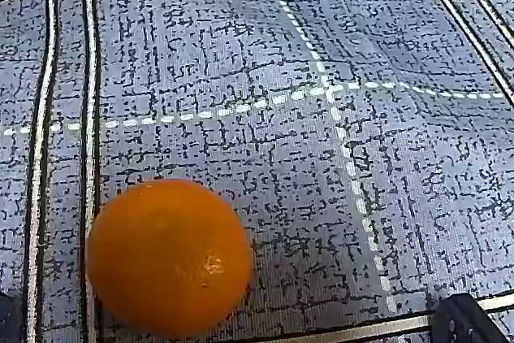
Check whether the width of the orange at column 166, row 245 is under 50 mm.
yep

